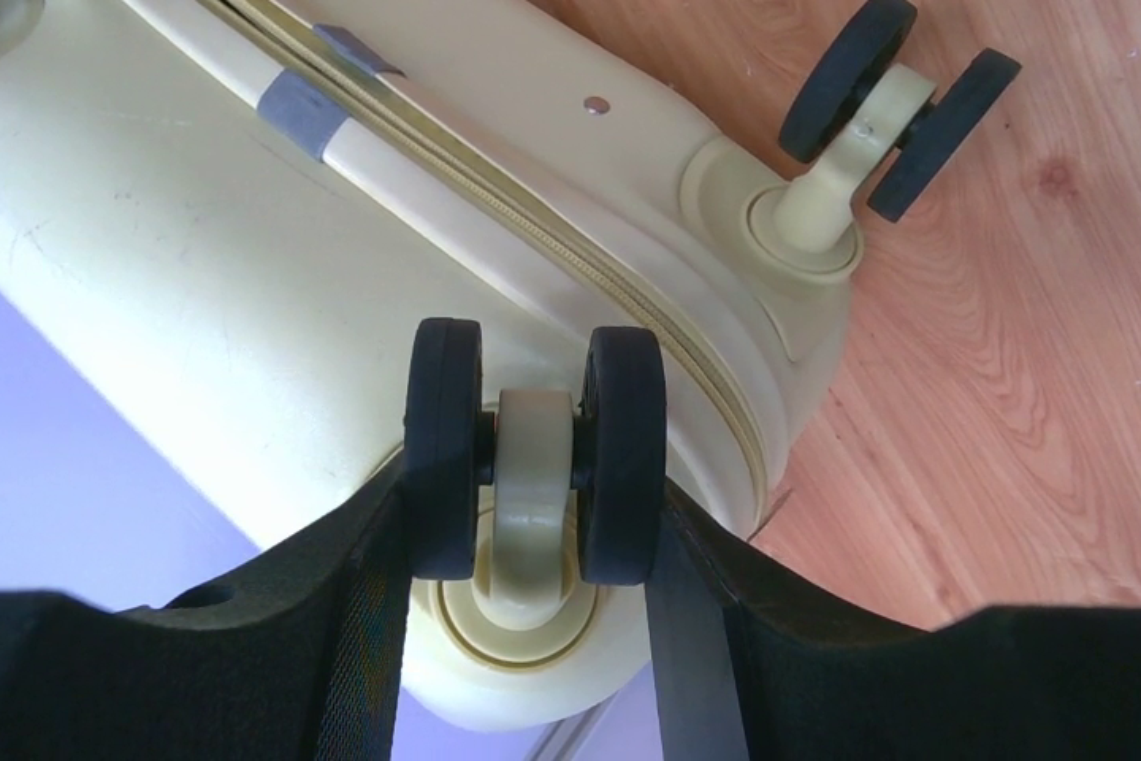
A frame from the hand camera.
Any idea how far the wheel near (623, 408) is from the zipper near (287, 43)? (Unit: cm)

21.5 centimetres

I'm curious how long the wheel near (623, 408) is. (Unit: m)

0.048 metres

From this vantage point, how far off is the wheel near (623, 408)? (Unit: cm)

12.4 centimetres

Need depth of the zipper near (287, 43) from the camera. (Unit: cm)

25.2 centimetres

